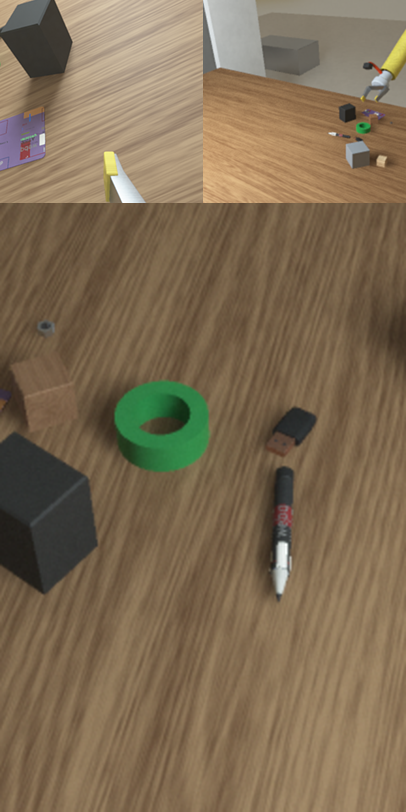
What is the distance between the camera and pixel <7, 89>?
Roughly 9.1 in.
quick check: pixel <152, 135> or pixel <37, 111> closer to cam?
Pixel <152, 135>.
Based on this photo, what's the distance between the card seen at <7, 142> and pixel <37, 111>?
Roughly 1.5 in.
